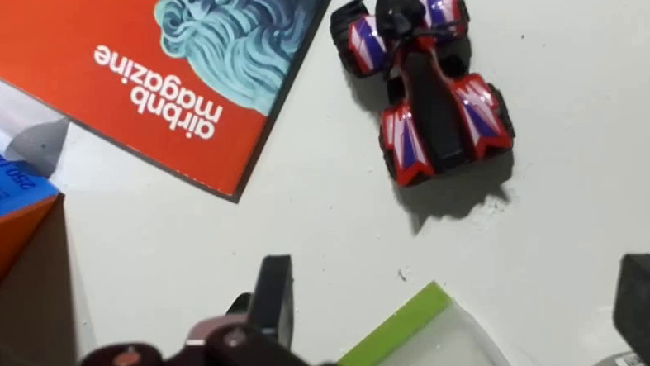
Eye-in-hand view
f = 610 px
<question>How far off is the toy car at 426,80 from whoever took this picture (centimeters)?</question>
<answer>19.7 cm.</answer>
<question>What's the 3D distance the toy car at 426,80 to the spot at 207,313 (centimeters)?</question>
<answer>18.3 cm.</answer>
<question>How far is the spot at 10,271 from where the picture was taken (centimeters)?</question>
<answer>33.4 cm.</answer>
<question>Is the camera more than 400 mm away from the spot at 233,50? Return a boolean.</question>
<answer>False</answer>
